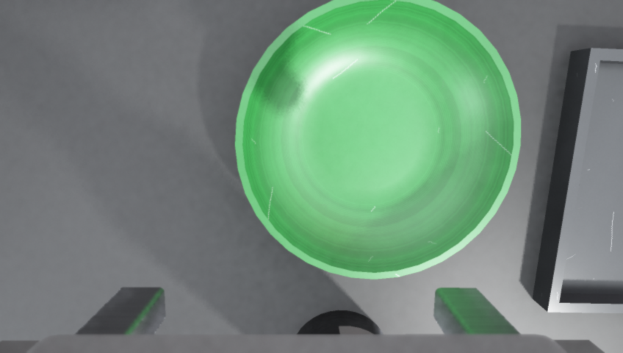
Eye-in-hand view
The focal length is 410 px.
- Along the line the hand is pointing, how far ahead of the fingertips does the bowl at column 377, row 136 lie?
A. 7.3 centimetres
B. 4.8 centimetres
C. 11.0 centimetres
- A
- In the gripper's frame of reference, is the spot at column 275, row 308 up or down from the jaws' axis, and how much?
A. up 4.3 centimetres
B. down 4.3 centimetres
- B
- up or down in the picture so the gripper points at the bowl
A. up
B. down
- A
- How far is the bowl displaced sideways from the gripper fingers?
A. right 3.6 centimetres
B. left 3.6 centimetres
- A
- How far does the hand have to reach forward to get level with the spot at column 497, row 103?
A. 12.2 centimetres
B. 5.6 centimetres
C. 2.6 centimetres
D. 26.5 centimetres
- B
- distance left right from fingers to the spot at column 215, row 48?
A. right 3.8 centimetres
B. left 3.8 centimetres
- B
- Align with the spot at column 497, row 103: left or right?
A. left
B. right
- B
